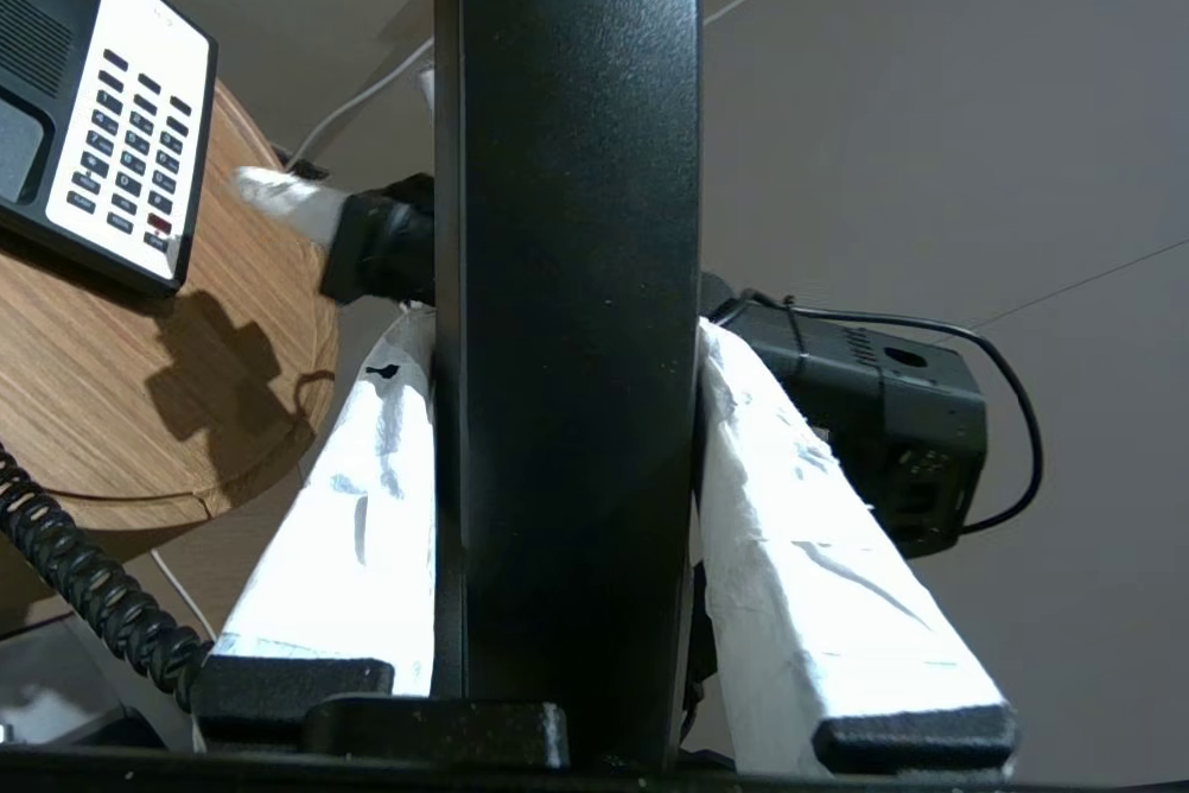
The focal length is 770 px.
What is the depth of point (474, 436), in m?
0.108
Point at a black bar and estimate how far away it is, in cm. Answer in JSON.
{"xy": [563, 13], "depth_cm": 10.4}
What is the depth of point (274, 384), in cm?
50.9
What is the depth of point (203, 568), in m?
1.070
